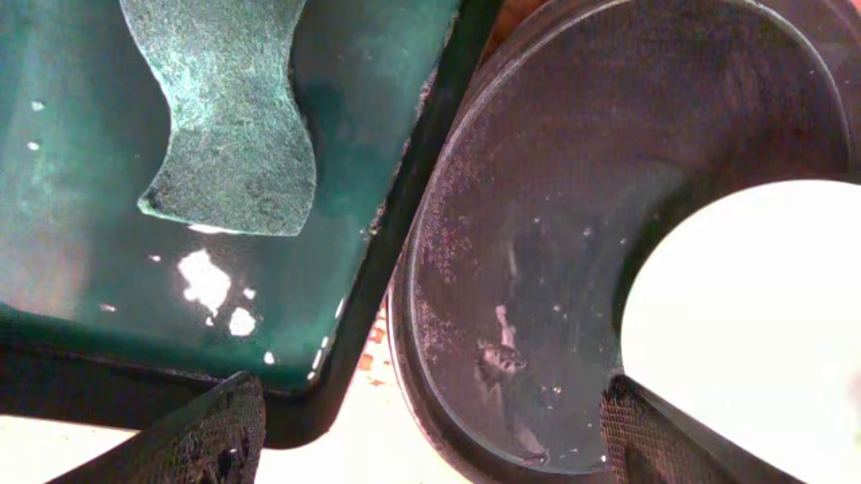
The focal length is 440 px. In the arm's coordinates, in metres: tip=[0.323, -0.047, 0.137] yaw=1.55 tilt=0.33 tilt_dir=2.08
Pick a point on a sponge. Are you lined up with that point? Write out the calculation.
Sponge: at (230, 121)
Where the gripper would land: (352, 230)
Offset right in the image ≈ -0.050 m
Offset up in the image ≈ 0.056 m
Image right, in the arm's axes = (cos(yaw), sin(yaw)) = (cos(1.55), sin(1.55)) = (0.021, 1.000)
Image up, in the arm's axes = (-sin(yaw), cos(yaw)) = (-1.000, 0.021)
Move = offset right * image right + offset up * image up = -0.050 * (0.021, 1.000) + 0.056 * (-1.000, 0.021) = (-0.057, -0.049) m
Goal = tip + move = (0.323, -0.047) + (-0.057, -0.049) = (0.266, -0.096) m
Length of the move = sqrt((-0.057)^2 + (-0.049)^2) = 0.075 m
Lined up (within 0.02 m)? 0.075 >= 0.02, so no
